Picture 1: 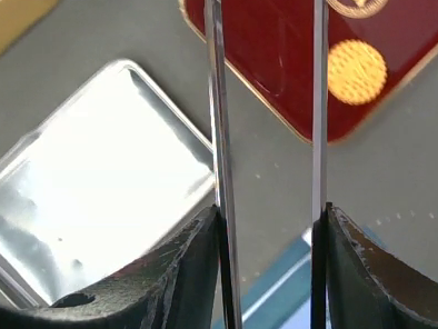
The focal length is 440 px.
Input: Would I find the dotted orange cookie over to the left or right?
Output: Right.
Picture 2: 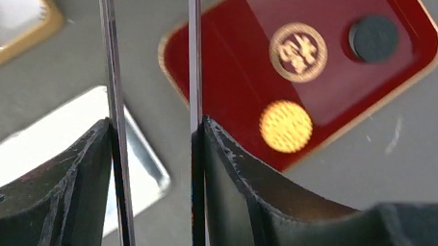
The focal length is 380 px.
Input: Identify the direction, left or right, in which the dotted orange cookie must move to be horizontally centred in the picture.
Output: Left.
